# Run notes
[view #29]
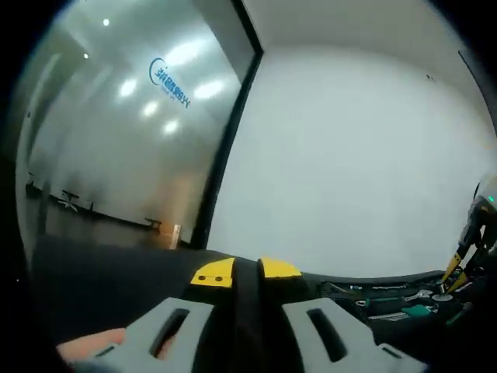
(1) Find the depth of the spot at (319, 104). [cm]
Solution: 76.8 cm or so.
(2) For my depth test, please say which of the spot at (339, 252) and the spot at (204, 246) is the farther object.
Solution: The spot at (204, 246), it's more distant.
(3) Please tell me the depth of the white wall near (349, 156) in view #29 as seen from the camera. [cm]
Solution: Roughly 64.0 cm.
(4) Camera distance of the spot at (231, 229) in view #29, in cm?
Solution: Estimated at 71.7 cm.
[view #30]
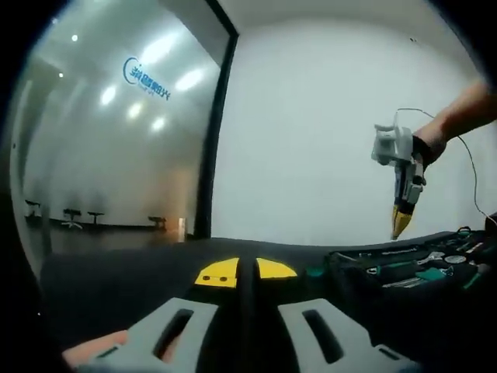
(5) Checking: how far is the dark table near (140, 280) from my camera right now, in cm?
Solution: Roughly 16.0 cm.
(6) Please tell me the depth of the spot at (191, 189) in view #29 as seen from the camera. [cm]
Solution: 67.2 cm.
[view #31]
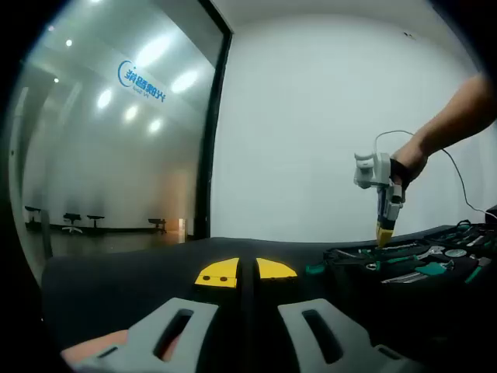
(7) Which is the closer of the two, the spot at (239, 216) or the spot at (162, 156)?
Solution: The spot at (162, 156) sits closer.
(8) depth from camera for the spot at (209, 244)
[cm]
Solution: Roughly 50.2 cm.
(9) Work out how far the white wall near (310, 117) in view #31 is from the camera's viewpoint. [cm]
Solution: Roughly 65.3 cm from the viewpoint.
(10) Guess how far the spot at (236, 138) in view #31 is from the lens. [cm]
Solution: Around 76.7 cm.
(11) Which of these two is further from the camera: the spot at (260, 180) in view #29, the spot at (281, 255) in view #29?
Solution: The spot at (260, 180) in view #29 is the farther one.
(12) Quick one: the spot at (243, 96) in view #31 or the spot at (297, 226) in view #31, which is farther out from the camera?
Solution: It's the spot at (243, 96) in view #31.
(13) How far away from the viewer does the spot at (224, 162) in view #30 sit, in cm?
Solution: About 77.7 cm.
